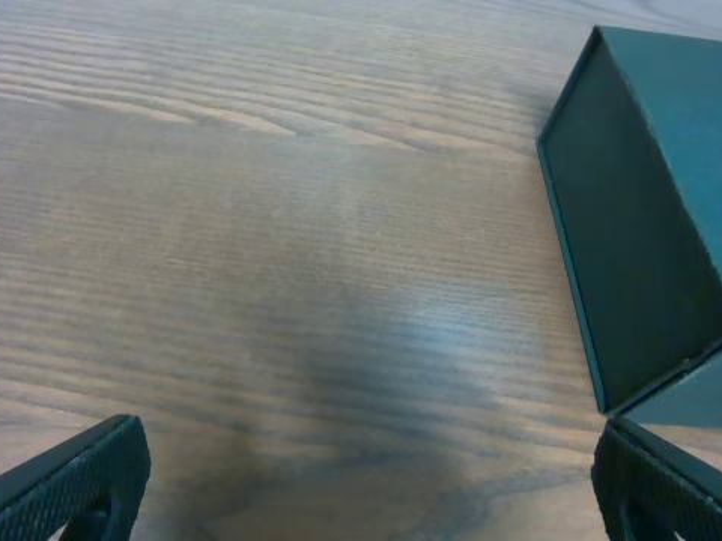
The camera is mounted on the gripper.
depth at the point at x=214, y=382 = 207 mm.
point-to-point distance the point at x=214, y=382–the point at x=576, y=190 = 205 mm.
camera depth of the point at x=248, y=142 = 290 mm.
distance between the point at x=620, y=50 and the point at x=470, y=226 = 112 mm.
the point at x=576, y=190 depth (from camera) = 258 mm.
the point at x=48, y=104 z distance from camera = 291 mm.
